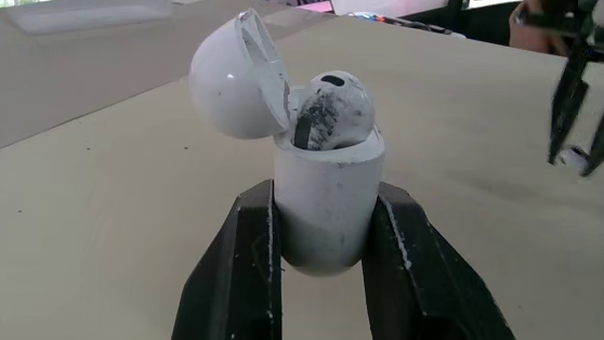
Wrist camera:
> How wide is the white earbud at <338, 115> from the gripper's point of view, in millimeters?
13 mm.
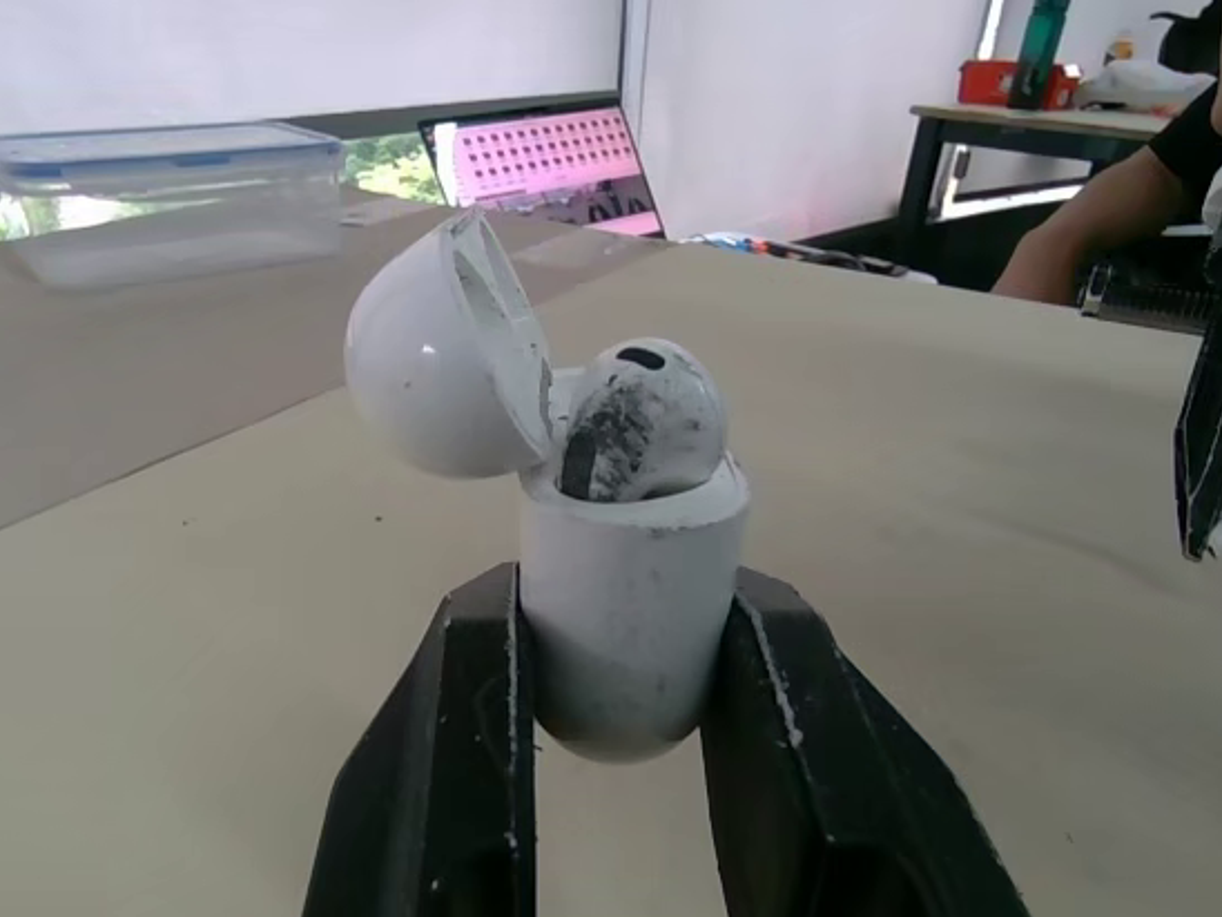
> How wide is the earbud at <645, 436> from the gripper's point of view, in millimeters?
13 mm.
